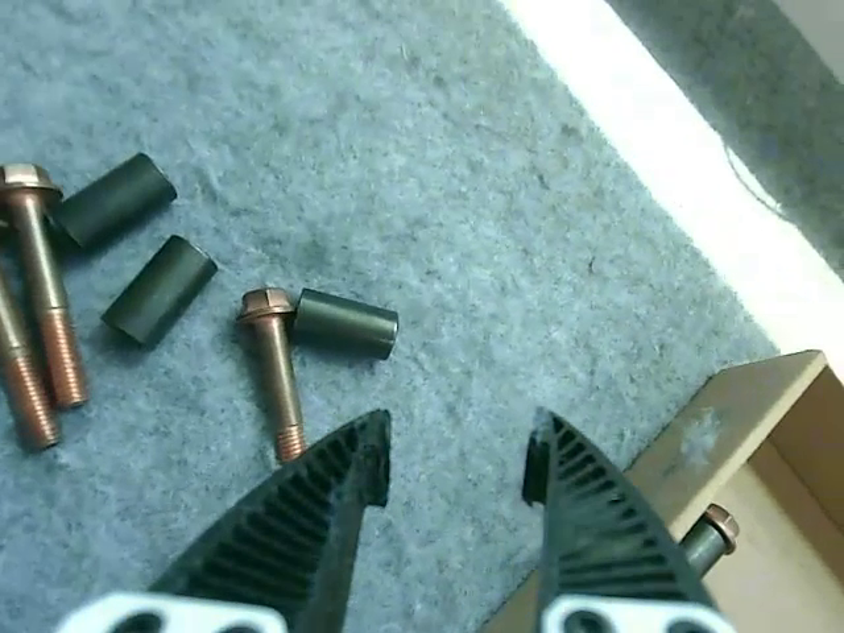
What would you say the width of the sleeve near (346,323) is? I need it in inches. 0.7 in
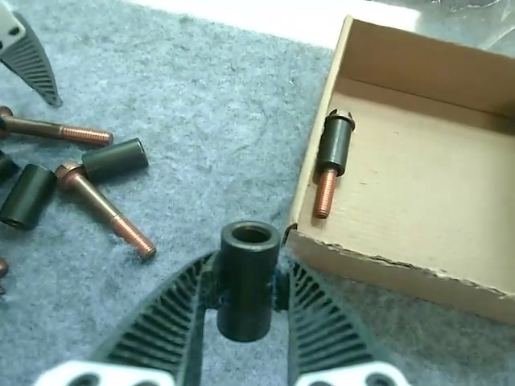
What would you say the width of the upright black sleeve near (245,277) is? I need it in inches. 0.7 in
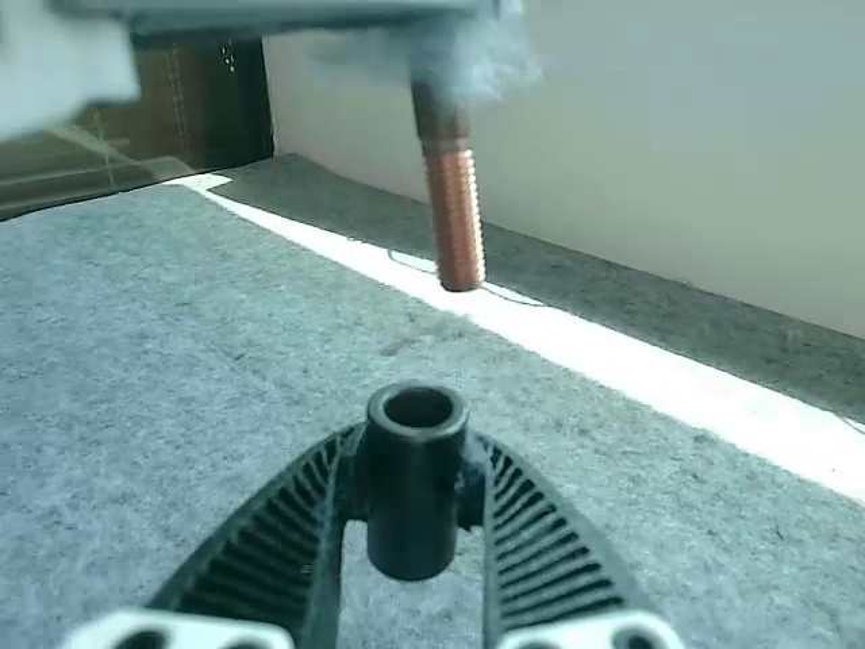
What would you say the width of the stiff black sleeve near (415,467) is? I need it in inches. 0.8 in
